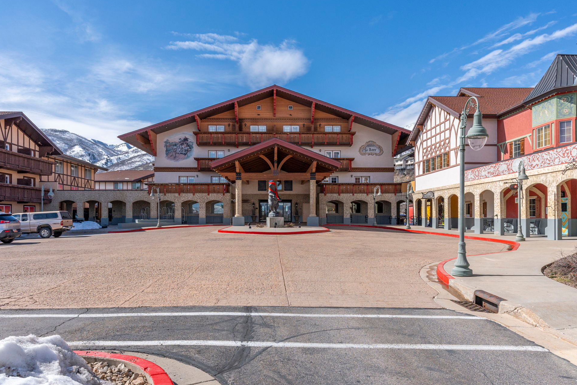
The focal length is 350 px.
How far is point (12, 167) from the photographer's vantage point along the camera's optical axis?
110 feet

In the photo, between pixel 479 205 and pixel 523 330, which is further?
pixel 479 205

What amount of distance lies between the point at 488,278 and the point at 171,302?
23.3 feet

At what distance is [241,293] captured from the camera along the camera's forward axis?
746 cm

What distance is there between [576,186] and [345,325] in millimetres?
20827

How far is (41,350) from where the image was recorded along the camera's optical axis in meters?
2.99

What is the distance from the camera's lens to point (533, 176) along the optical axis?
1926 cm

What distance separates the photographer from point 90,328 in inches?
206

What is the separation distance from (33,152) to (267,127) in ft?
84.8

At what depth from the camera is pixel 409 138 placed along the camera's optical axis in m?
37.2

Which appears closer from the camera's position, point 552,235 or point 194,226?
point 552,235

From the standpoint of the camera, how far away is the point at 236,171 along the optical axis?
95.9 feet

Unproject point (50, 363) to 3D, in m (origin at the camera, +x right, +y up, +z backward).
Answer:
(-1.99, -1.43, -2.97)

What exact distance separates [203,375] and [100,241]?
18.2 metres

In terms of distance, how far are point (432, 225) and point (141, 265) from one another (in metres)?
26.6

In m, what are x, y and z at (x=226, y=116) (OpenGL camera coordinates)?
(-7.19, 8.81, -40.86)

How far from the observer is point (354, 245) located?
648 inches

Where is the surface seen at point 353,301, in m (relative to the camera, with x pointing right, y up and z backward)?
(1.25, -2.10, -6.89)

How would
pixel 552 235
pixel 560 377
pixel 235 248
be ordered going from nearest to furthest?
pixel 560 377, pixel 235 248, pixel 552 235

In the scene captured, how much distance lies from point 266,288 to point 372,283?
8.48 ft

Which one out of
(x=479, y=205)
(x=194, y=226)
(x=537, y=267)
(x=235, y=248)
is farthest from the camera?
(x=194, y=226)

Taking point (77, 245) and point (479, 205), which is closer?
point (77, 245)

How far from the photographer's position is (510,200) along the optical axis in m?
25.9
